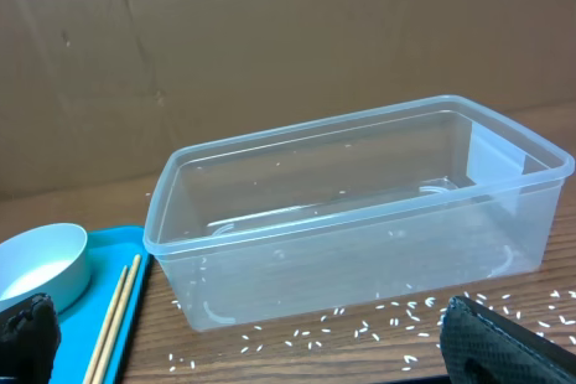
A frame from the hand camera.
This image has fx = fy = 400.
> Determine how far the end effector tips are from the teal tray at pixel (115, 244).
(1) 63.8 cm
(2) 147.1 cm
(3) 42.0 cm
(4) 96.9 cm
3
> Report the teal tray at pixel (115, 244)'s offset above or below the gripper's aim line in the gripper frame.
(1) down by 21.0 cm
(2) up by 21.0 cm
1
